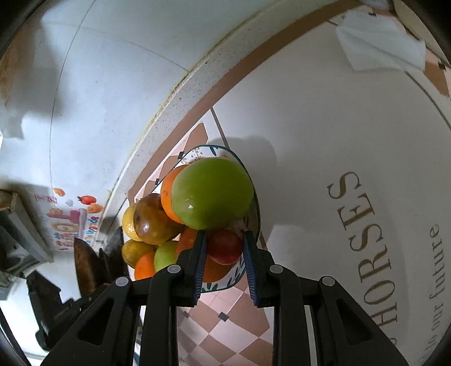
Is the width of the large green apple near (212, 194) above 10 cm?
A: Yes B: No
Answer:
B: No
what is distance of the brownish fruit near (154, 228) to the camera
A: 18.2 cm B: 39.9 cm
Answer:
A: 18.2 cm
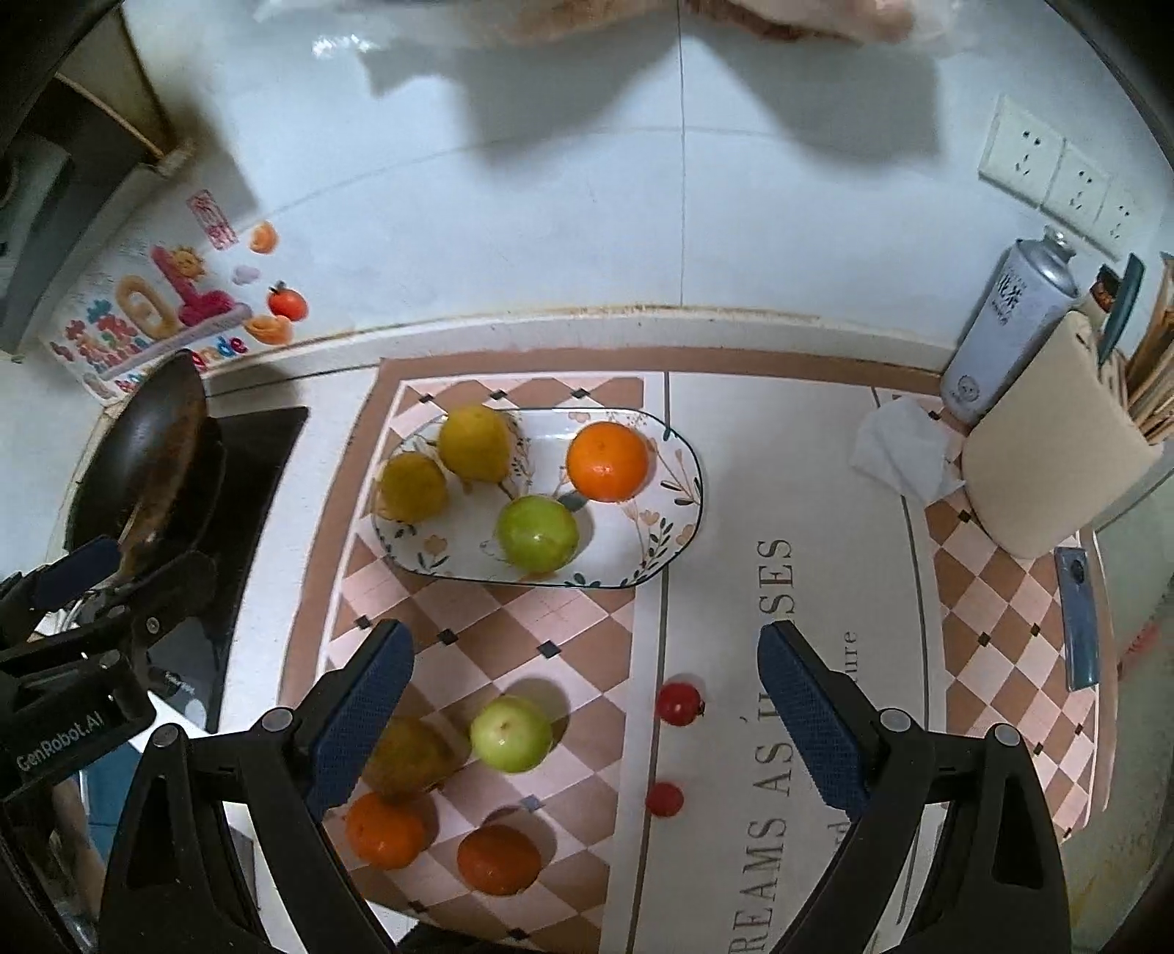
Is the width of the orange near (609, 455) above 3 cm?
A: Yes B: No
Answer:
A: Yes
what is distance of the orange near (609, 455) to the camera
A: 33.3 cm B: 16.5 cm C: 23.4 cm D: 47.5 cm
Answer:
A: 33.3 cm
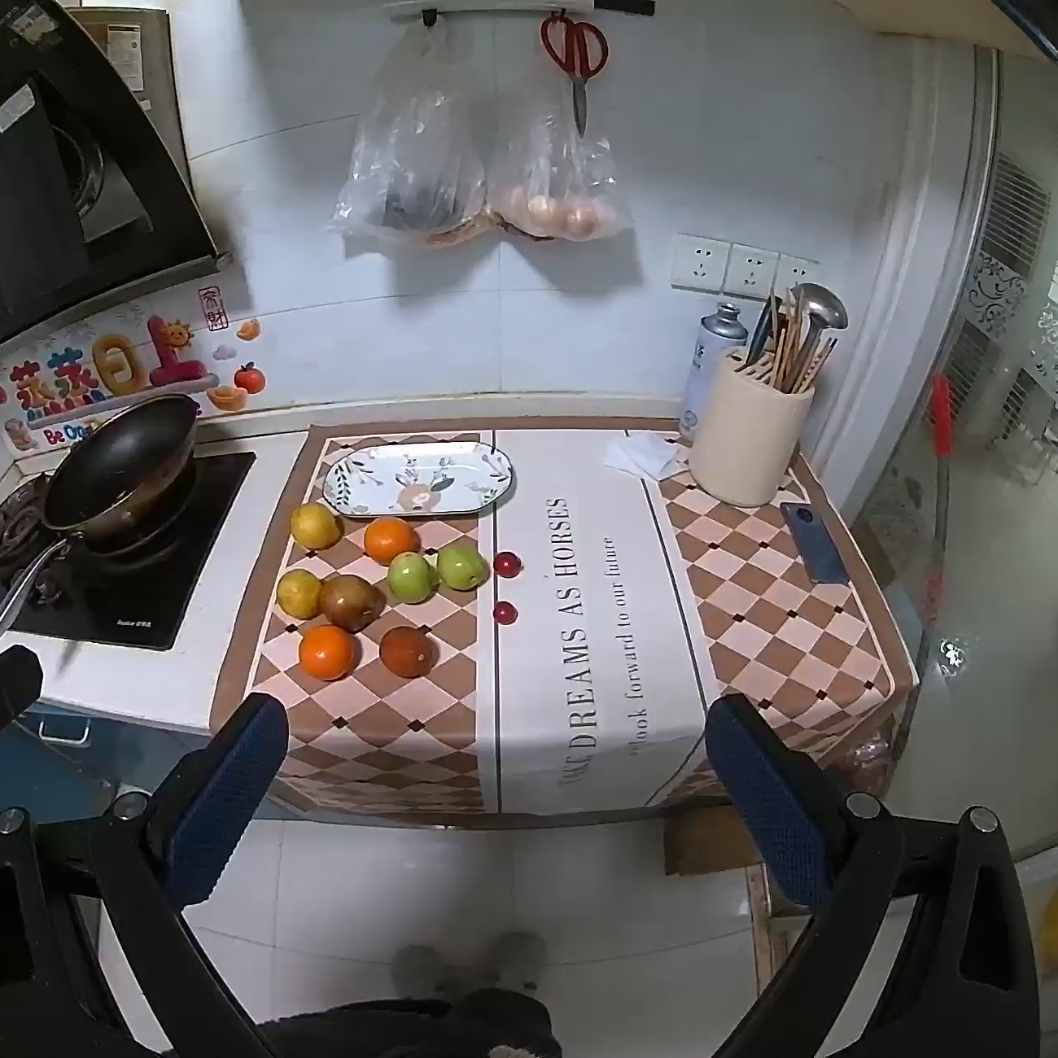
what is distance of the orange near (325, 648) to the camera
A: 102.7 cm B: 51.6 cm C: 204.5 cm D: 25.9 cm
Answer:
B: 51.6 cm
